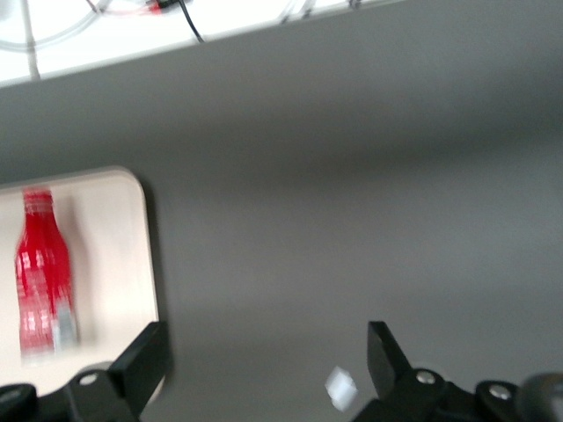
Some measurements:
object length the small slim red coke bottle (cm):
19.7
